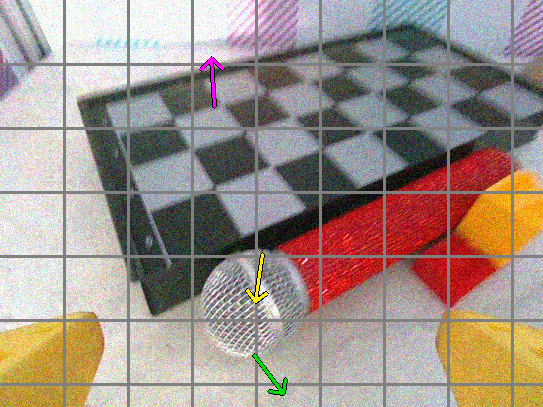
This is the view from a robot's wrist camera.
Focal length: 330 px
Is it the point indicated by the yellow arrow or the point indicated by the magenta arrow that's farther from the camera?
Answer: point indicated by the magenta arrow
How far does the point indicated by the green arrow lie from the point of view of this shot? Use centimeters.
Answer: 16.4
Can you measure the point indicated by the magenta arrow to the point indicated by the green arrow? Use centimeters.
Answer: 36.7
